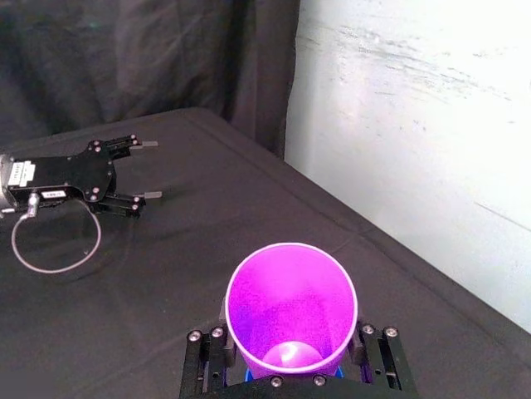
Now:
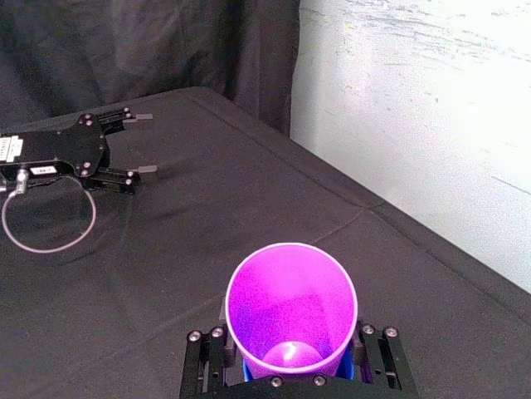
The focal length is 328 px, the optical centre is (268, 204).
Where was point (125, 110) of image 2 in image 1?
[132, 137]
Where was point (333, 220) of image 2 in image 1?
[326, 244]
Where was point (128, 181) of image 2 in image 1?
[134, 206]
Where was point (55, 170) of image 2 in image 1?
[64, 194]
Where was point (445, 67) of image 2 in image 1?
[431, 99]
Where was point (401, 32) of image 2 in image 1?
[391, 64]
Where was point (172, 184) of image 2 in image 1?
[172, 205]
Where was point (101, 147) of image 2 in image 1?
[109, 173]
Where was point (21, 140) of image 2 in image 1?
[33, 166]
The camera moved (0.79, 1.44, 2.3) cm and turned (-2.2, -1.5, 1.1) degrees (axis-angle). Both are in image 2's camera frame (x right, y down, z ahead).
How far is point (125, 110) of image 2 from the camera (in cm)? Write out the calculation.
Match in image 1: (132, 137)
Lens distortion: small
Corrected for the turn = (132, 137) rotated by (2.2, 1.5, -1.1) degrees = (139, 127)
Disparity in y = 127 - 110 = 17 px
Pixels from centre = 127 - 204 = -77 px
Depth = (focal length * move down - pixels from centre * move ahead) / disparity = (328 * 1.44 - (-77) * 2.3) / 17 = (472.32 - (-177.1)) / 17 = 649.42 / 17 = 38.2 cm
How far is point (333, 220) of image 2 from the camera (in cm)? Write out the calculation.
Match in image 1: (326, 244)
Lens distortion: small
Corrected for the turn = (326, 244) rotated by (2.2, 1.5, -1.1) degrees = (335, 230)
Disparity in y = 230 - 220 = 10 px
Pixels from centre = 230 - 204 = 26 px
Depth = (focal length * move down - pixels from centre * move ahead) / disparity = (328 * 1.44 - 26 * 2.3) / 10 = (472.32 - 59.8) / 10 = 412.52 / 10 = 41.3 cm
